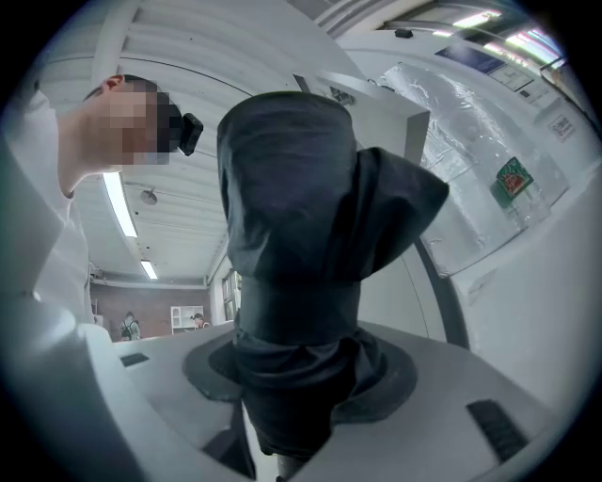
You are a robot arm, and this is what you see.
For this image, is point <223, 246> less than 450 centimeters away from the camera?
yep
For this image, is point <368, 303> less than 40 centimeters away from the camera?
yep
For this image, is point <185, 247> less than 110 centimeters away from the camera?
nope
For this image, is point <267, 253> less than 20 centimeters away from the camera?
yep
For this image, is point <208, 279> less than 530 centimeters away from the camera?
yep
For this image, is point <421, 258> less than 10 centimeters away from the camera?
nope
